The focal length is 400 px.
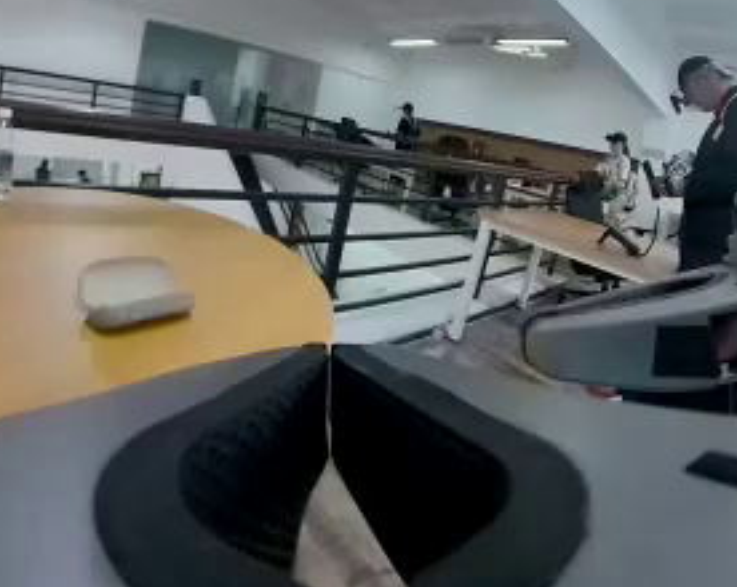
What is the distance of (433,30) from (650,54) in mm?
3319

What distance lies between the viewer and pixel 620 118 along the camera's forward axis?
16.839 feet

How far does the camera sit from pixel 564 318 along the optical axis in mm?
165

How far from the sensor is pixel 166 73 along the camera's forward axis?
5.304 m

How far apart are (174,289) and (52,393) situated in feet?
0.872

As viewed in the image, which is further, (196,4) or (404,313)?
(196,4)

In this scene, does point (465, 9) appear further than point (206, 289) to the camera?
Yes

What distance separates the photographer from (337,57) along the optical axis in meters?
6.545

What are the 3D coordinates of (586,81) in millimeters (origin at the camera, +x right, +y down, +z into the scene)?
(3393, -2932, 5154)

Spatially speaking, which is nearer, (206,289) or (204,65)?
(206,289)

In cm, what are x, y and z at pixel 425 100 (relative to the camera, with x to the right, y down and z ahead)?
(102.2, -313.7, 614.3)

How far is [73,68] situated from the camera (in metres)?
4.285

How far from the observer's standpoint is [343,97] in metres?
6.349

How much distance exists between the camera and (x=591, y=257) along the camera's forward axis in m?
1.736

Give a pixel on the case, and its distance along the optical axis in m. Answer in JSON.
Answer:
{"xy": [134, 294], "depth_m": 0.551}

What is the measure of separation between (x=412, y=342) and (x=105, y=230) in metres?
1.734

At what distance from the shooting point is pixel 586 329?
0.513 feet

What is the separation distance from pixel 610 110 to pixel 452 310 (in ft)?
15.922
